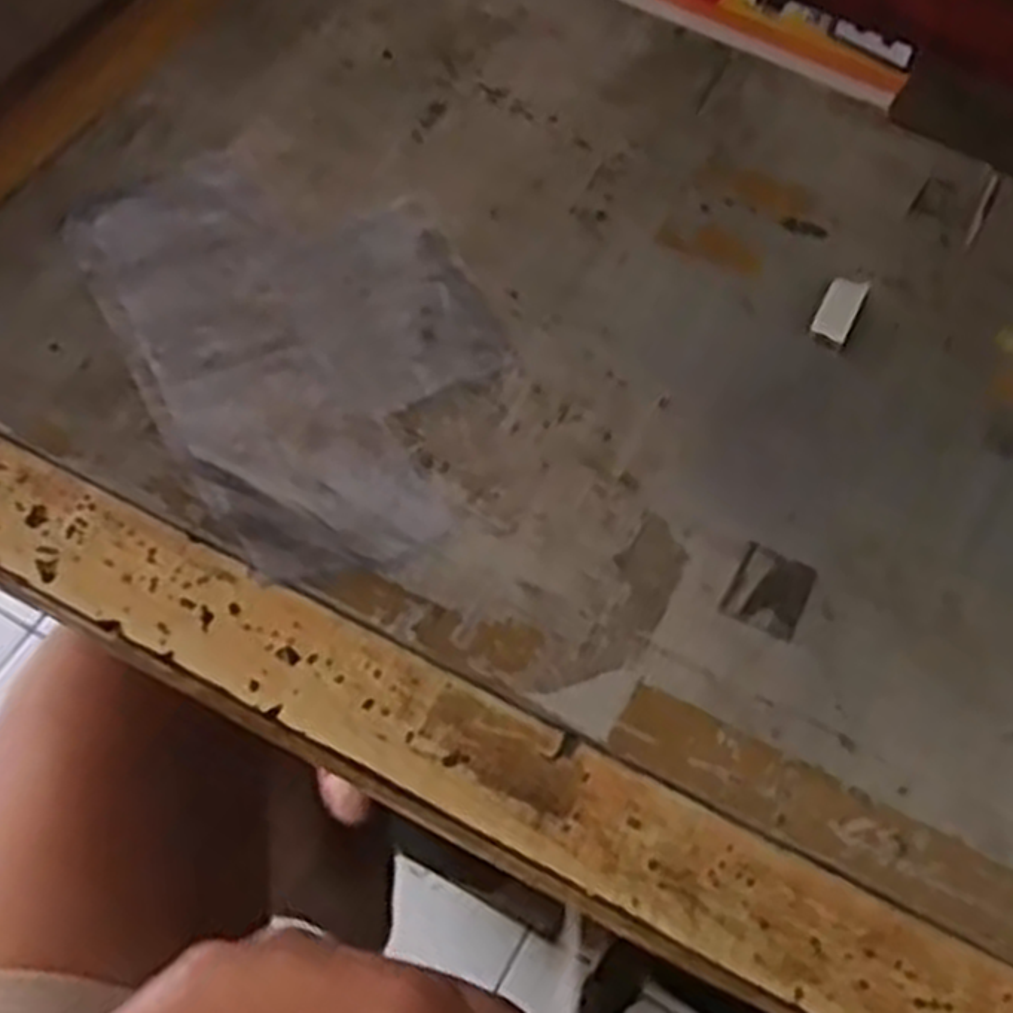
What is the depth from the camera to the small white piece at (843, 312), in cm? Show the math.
Edge pixels: (865, 280), (834, 346)
True span across the view: about 2.5 cm
Span in pixels = sqrt((865 - 834)^2 + (346 - 280)^2) = 73 px
Focal length: about 1190 px
Depth = focal length * true span / span in pixels = 1190 * 2.5 / 73 = 40.8 cm
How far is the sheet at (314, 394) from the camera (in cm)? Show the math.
Edge pixels: (210, 155), (410, 557)
True span across the view: about 14.6 cm
Span in pixels = sqrt((410 - 210)^2 + (557 - 155)^2) = 449 px
Depth = focal length * true span / span in pixels = 1190 * 14.6 / 449 = 38.7 cm
